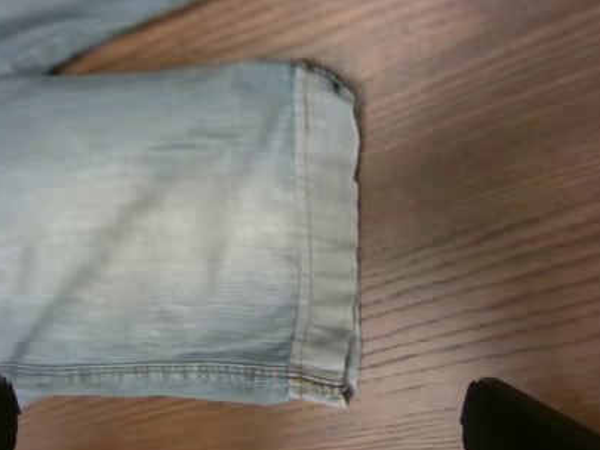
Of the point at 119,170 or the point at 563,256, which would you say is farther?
the point at 119,170

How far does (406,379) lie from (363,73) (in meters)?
0.174

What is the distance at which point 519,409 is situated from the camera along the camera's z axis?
83mm

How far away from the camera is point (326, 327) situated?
0.281 meters

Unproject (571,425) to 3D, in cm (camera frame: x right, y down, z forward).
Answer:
(4.0, 3.0, 7.6)

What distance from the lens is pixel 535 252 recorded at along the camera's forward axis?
25.6cm

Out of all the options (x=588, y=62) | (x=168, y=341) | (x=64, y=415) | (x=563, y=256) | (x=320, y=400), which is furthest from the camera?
(x=64, y=415)

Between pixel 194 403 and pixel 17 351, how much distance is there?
149 mm

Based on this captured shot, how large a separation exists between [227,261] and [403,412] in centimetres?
13.8

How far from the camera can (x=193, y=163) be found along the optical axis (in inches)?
10.97

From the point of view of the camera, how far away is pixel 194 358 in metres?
0.303

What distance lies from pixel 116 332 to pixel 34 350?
86mm

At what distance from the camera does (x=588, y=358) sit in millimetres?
265

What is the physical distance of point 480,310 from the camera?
269 mm

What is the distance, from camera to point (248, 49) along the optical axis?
25.7 cm

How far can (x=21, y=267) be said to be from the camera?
0.325 m

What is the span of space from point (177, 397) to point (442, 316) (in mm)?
186

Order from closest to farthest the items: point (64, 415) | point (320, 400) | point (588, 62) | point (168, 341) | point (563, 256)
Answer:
point (588, 62), point (563, 256), point (320, 400), point (168, 341), point (64, 415)

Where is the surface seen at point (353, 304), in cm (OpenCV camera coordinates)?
(2.9, 4.5, 27.8)

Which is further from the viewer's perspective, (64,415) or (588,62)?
(64,415)

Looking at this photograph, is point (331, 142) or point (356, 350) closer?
point (331, 142)

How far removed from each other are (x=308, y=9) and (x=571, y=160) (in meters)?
0.145

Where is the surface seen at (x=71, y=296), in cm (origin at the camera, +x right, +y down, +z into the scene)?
(-16.1, 5.1, 32.1)
